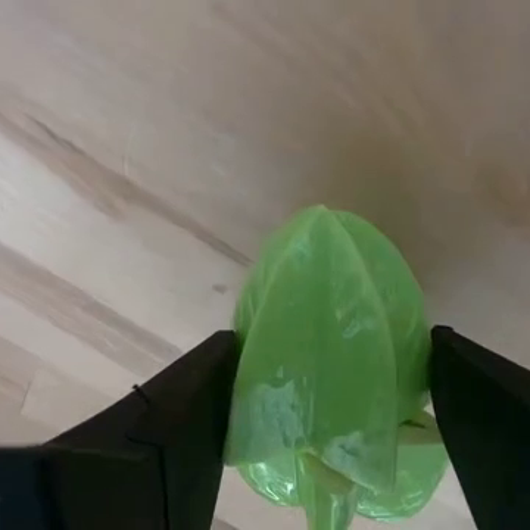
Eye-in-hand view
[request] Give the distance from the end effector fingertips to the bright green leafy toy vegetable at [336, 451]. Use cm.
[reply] About 2.6 cm from the bright green leafy toy vegetable at [336, 451].
